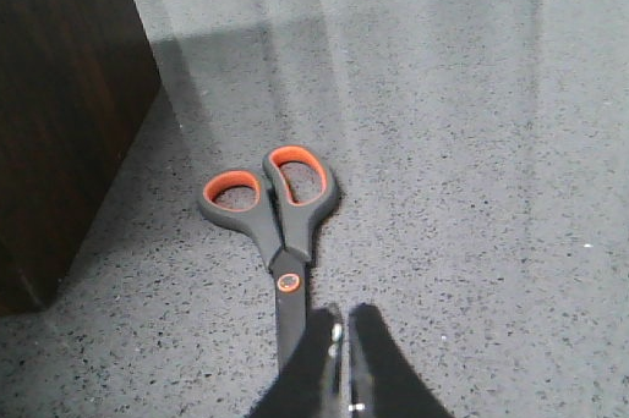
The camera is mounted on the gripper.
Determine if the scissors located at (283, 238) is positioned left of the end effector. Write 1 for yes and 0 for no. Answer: 1
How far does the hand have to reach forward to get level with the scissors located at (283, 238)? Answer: about 7.1 inches
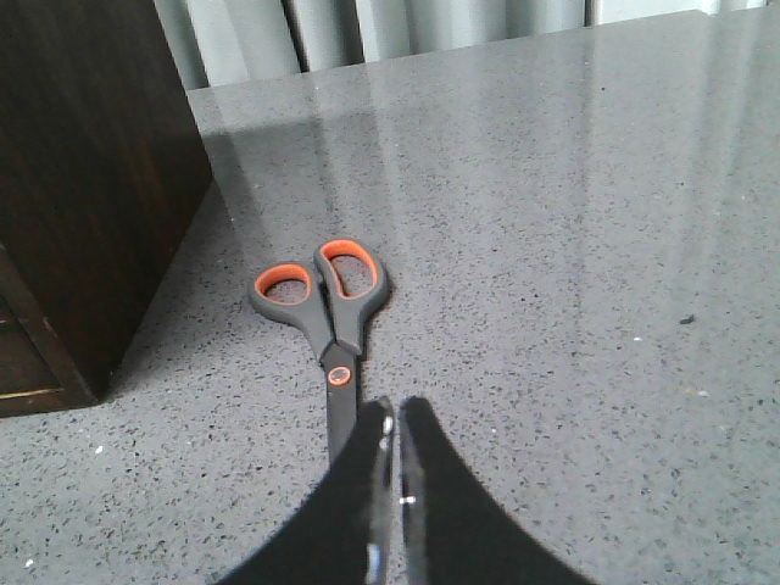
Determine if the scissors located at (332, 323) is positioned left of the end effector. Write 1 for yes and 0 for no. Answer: 1
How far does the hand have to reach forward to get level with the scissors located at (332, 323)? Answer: about 7.3 inches
